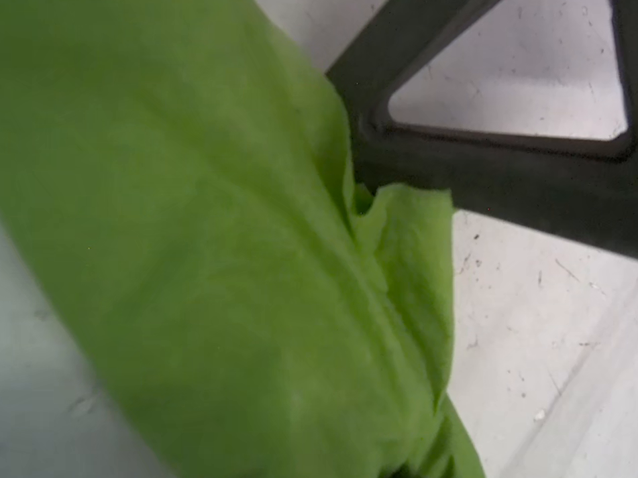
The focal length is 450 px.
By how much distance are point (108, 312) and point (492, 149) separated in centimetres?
6.8

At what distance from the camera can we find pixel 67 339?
0.272 ft

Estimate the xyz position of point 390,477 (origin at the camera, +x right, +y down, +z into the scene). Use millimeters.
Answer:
(15, 45, 89)

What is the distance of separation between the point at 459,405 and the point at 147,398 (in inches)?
2.81

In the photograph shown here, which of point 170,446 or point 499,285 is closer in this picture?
point 170,446

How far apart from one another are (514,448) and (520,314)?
0.04 meters

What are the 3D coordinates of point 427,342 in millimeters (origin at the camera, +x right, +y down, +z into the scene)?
(23, 21, 93)

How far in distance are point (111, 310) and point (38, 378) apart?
0.01m

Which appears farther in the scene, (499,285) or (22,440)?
(499,285)

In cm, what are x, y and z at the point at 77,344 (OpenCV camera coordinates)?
(-3.8, 1.6, 8.2)

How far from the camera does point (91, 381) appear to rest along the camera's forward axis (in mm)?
84

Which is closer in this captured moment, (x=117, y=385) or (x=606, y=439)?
(x=117, y=385)

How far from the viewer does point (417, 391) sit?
91mm

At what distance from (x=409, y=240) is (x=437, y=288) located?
11 mm

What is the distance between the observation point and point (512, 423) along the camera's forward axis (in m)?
0.12

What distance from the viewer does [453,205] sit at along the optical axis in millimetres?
80

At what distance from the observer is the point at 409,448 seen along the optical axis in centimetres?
9.0

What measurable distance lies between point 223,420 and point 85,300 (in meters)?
0.03

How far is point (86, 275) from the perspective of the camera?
0.264 feet

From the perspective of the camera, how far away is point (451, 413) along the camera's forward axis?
10.0cm

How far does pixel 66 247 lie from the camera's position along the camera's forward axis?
80 mm
